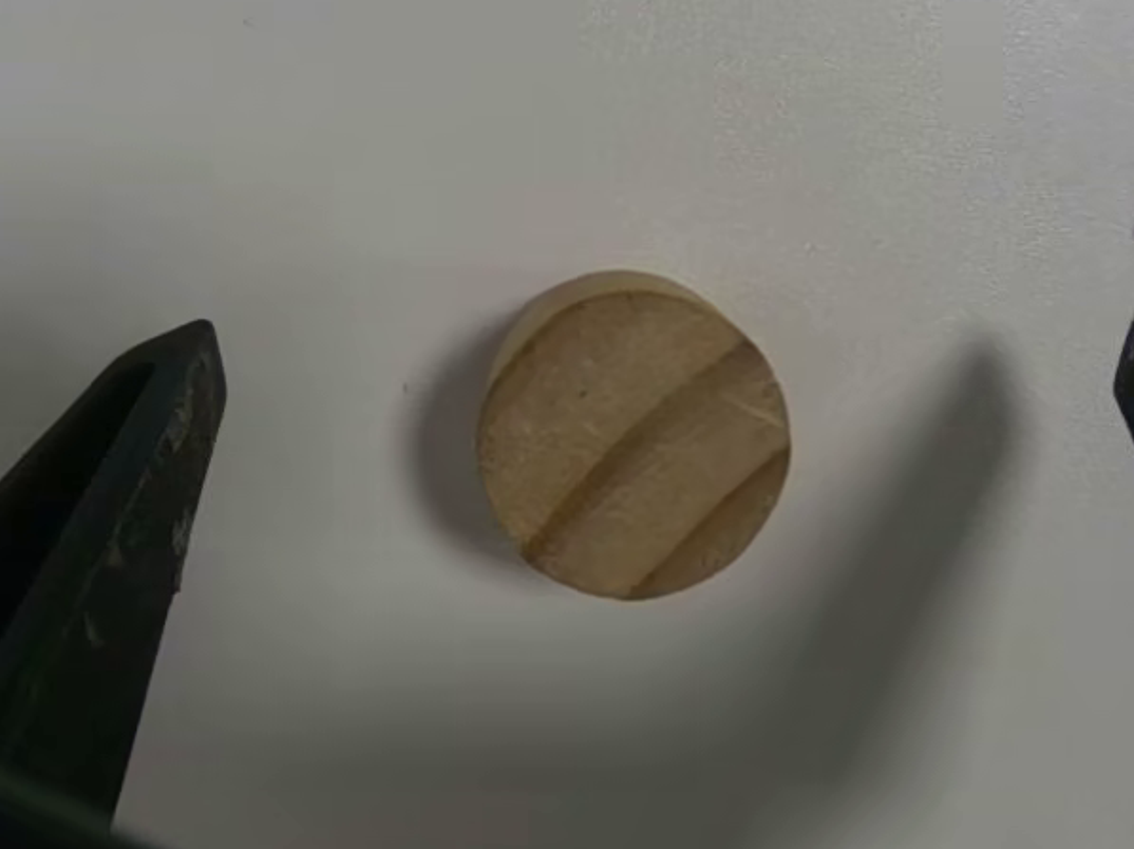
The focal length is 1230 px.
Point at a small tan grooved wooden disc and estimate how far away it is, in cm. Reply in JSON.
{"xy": [631, 426], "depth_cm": 12.2}
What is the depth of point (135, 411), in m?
0.103
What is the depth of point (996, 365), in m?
0.144
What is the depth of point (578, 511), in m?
0.123
